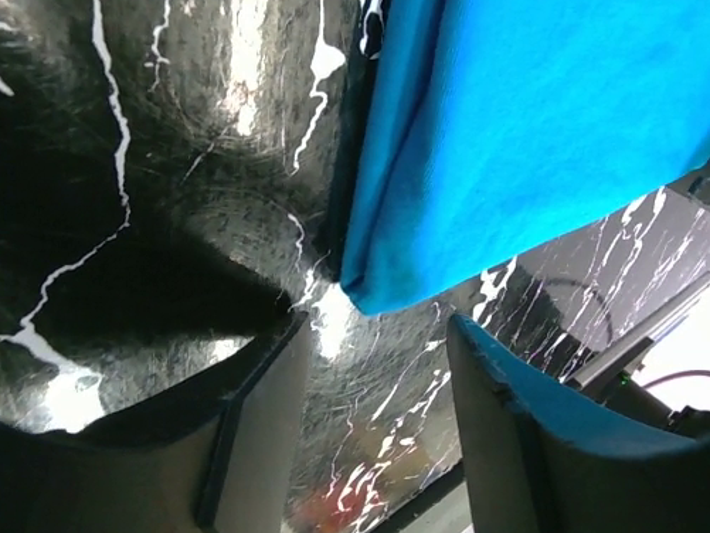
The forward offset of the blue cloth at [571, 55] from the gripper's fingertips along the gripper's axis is 2.0in.
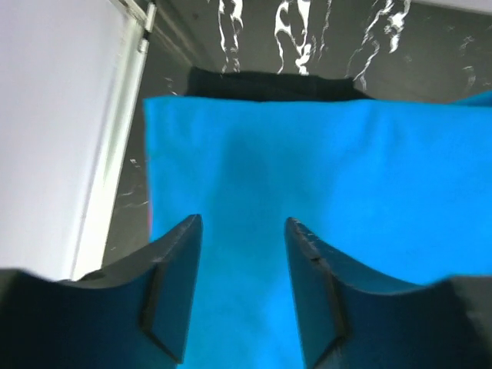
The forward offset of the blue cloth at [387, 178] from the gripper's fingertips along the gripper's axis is 1.5in.
